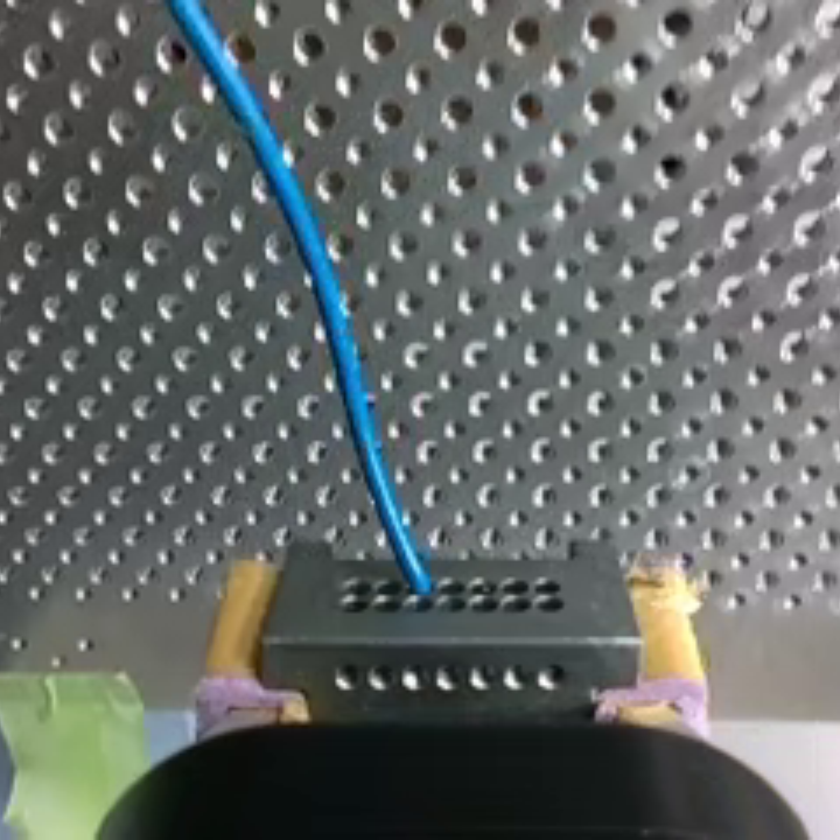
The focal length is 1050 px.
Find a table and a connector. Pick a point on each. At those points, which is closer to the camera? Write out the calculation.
Table: pixel (834, 264), depth: about 31.6 cm
Connector: pixel (449, 645), depth: about 11.0 cm
Depths: 11.0 < 31.6
Answer: connector
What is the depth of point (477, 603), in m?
0.117
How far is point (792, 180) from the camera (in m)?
0.302
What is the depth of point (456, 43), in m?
0.292
